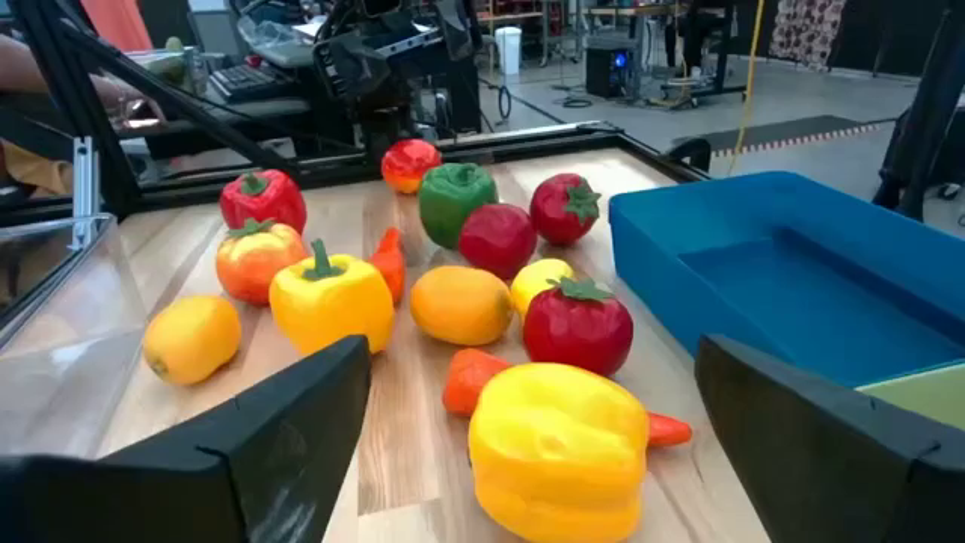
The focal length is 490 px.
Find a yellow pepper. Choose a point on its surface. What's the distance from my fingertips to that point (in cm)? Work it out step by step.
Where the fingertips would meet: at (538, 360), depth ≈ 10.9 cm
Yellow pepper: at (558, 427), depth ≈ 20.6 cm
Forward = object depth - fingertip depth = 20.6 - 10.9 = 9.7 cm
Right of the fingertips ≈ 1.8 cm
Down from the fingertips ≈ 4.5 cm
Straight-line distance = √(forward² + right² + down²) = √(9.7² + 1.8² + 4.5²) = 10.8 cm
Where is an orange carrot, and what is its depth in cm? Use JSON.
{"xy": [671, 432], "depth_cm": 26.3}
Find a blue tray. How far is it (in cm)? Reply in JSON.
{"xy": [765, 261], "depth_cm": 43.8}
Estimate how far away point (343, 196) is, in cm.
67.6
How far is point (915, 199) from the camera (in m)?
2.157
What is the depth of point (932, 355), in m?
0.320
